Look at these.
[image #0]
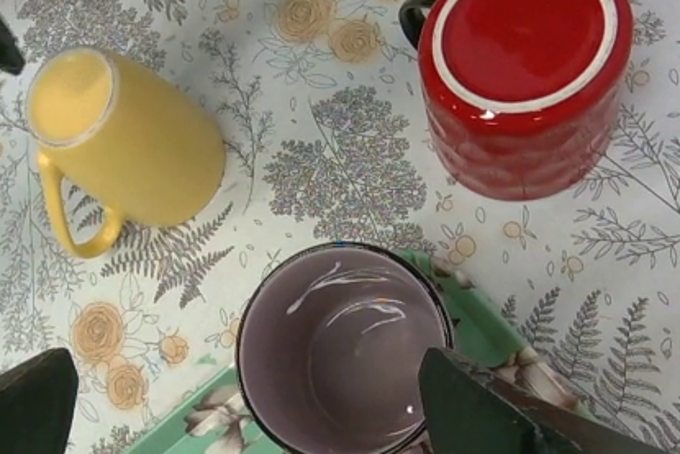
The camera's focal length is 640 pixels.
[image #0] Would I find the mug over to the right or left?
left

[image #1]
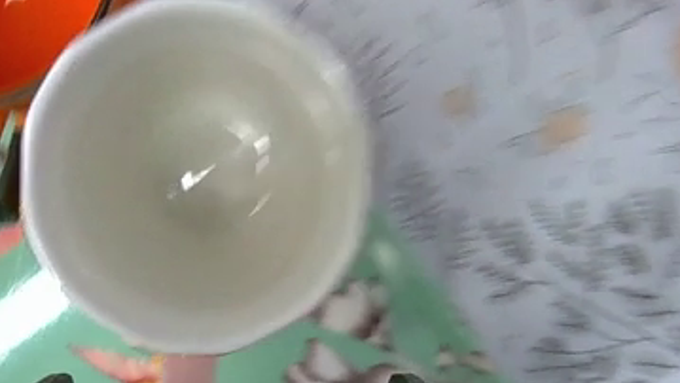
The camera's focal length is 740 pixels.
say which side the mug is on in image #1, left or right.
left

